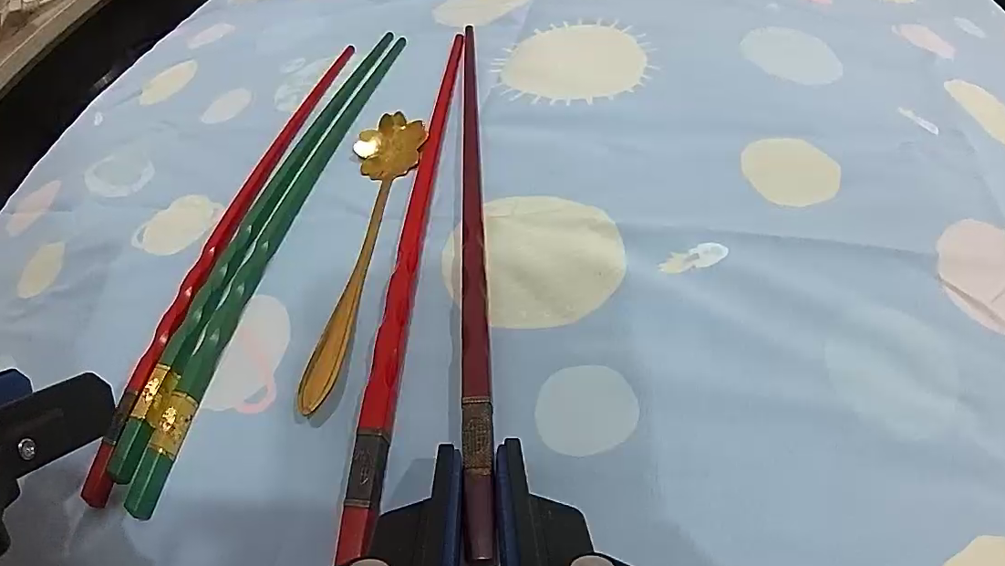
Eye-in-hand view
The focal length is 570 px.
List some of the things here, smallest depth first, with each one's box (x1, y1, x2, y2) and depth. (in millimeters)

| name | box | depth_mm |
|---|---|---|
| red chopstick | [334, 34, 463, 566] | 125 |
| red chopstick | [81, 47, 355, 508] | 138 |
| green chopstick | [124, 37, 406, 519] | 149 |
| gold flower spoon | [296, 112, 426, 416] | 195 |

